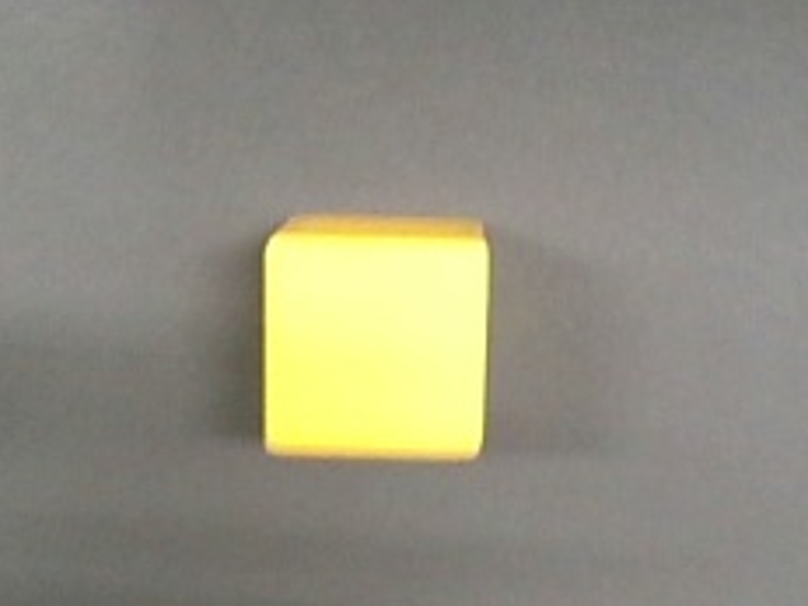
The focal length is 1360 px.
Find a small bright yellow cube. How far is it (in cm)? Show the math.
Position in the image: (379, 303)
Endpoints: (268, 334), (485, 340)
Span in the image = √((485 - 268)² + (340 - 334)²) = 217 px
Physical span ≈ 4.8 cm
Distance = focal length · physical span / span in the image = 1360 · 4.8 / 217 = 30.1 cm
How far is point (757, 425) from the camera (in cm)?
36.0
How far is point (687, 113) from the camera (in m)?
0.341
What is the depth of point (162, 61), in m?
0.335
